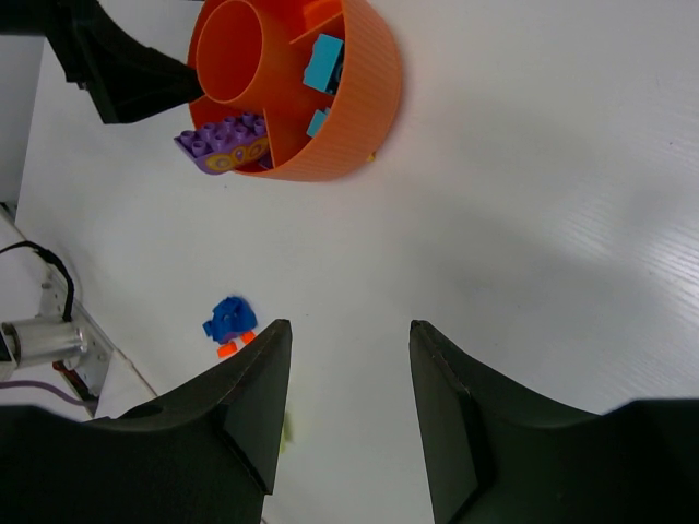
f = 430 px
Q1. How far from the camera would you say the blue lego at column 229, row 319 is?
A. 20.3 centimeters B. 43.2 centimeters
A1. B

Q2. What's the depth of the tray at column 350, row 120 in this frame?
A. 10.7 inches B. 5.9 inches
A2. A

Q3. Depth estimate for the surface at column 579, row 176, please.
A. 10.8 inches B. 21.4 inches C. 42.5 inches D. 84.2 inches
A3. A

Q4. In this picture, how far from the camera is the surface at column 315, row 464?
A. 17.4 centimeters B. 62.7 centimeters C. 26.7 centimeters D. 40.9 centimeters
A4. D

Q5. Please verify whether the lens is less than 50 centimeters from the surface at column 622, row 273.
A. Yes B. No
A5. A

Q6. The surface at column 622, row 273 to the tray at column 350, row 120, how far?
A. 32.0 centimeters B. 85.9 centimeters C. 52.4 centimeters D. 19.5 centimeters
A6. D

